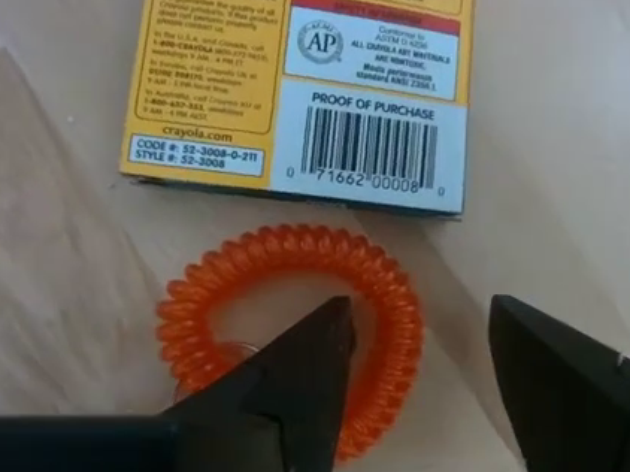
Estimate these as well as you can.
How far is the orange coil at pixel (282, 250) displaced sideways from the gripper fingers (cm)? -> left: 2.9
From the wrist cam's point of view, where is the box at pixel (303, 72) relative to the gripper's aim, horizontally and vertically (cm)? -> left: 2.5 / up: 5.3
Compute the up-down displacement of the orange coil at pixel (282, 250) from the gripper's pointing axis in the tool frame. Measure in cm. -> up: 2.0
